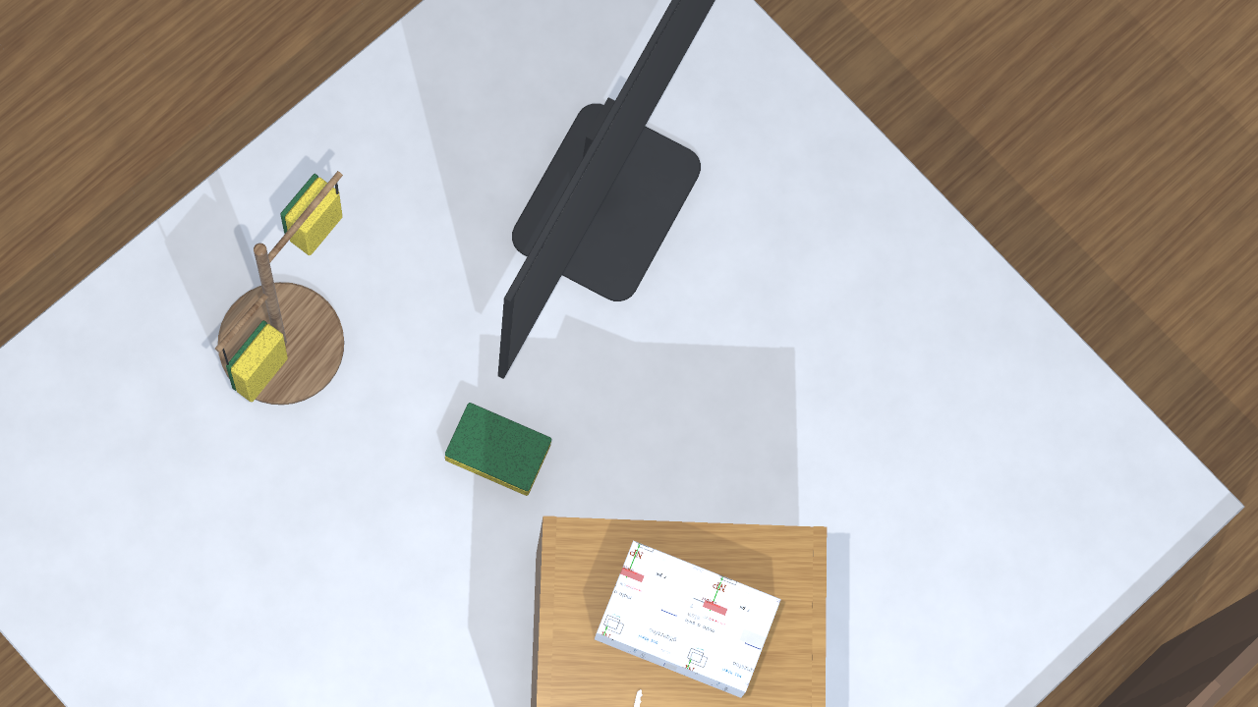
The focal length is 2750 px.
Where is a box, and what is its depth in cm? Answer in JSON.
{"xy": [687, 619], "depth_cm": 300.2}
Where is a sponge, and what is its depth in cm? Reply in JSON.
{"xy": [257, 361], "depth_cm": 317.3}
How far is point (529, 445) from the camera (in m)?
3.30
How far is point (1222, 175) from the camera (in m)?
4.24
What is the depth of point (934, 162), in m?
4.21
